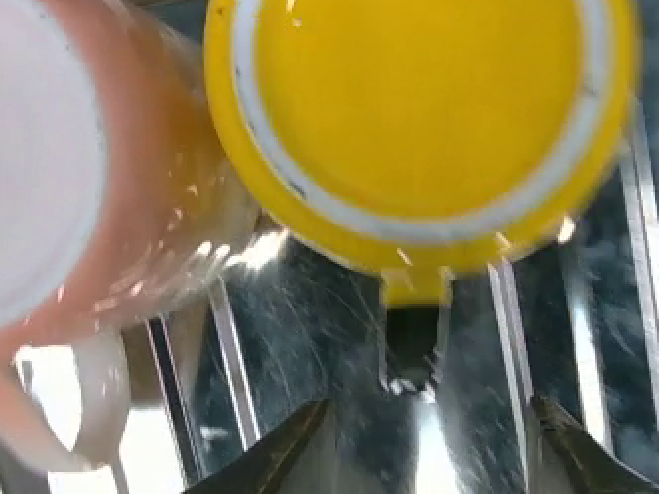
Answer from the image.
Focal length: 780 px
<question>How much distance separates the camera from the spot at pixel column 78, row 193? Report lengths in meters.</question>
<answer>Approx. 0.150 m.</answer>
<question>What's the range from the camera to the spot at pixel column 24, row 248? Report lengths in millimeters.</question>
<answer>Approx. 152 mm.</answer>
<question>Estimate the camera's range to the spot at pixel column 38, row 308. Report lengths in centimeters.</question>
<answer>Approx. 15.6 cm.</answer>
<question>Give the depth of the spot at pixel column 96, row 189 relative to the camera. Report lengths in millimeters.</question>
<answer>Approx. 150 mm.</answer>
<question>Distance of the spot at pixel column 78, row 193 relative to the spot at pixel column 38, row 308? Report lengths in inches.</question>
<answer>Approx. 1.0 in.</answer>
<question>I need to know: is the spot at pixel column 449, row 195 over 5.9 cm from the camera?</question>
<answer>Yes.</answer>
